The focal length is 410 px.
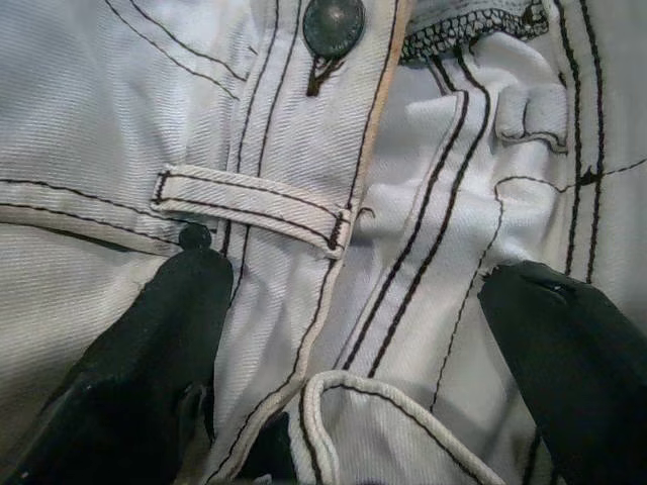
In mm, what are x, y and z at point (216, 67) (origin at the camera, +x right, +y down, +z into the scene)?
(-30, -48, 111)

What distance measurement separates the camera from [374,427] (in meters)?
0.076

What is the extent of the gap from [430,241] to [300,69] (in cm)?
5.6

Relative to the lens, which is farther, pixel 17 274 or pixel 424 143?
pixel 424 143

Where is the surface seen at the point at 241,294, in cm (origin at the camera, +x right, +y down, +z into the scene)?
(-2.1, 1.3, 10.2)

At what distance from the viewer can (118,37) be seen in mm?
106

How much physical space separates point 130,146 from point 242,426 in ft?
0.223

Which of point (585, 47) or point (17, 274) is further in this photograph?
point (585, 47)

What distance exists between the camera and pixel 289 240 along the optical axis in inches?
4.20

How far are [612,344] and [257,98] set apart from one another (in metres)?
0.086

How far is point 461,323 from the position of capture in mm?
105

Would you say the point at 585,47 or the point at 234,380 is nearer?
the point at 234,380

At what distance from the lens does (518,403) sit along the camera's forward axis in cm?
9.4

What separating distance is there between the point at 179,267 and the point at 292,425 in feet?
0.138

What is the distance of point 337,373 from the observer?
0.080m

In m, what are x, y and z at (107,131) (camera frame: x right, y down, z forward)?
(-0.051, -0.026, 0.097)

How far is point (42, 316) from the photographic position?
0.078 metres

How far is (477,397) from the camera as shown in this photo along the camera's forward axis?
96mm

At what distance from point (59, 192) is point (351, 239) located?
69 mm

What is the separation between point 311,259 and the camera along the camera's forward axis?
0.105 meters
